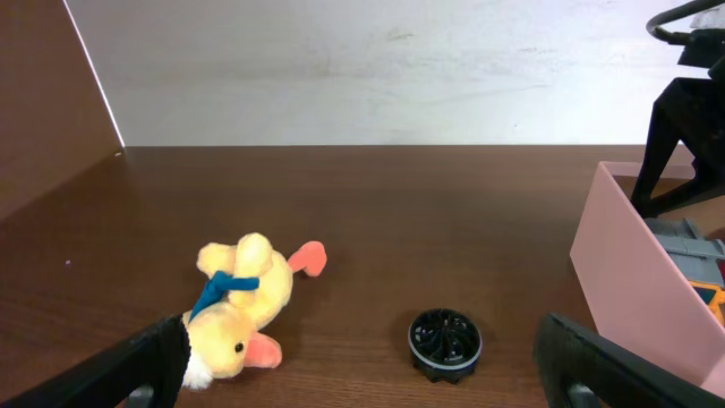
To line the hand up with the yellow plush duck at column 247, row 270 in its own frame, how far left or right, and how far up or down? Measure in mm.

left by 88, down by 94

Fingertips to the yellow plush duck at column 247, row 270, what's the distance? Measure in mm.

201

